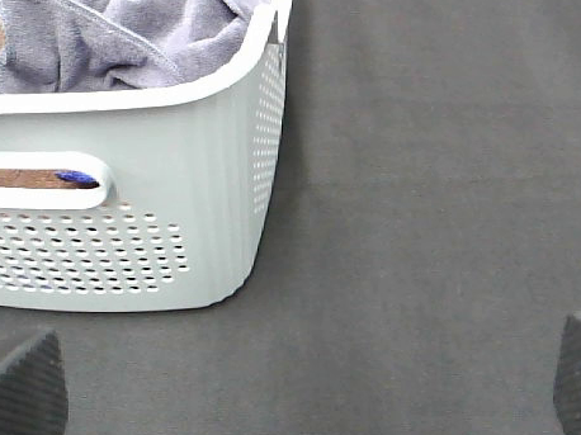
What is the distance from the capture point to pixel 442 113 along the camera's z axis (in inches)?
20.80

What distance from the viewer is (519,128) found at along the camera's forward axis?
20.31 inches

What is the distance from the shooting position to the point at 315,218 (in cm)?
45.9

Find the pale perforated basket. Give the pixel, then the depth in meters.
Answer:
(157, 216), 0.320 meters

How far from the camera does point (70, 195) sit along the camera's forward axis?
301 mm

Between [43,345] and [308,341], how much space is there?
0.30 m

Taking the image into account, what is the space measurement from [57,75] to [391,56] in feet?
0.97

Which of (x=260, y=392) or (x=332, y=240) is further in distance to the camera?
(x=332, y=240)

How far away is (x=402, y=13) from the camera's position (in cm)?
61.8

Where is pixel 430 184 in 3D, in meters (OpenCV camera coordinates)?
(0.108, -0.025, 0.479)

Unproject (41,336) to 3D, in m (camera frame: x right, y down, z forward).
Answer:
(-0.043, 0.021, 0.112)

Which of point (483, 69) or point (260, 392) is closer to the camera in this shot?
point (260, 392)

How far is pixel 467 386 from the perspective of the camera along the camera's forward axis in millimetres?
379

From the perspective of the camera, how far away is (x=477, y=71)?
0.56 m

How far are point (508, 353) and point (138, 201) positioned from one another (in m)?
0.24

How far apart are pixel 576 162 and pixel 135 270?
0.35 m

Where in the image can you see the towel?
(138,25)

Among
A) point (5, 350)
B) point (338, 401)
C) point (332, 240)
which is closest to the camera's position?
point (5, 350)

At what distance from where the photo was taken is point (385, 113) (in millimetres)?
529
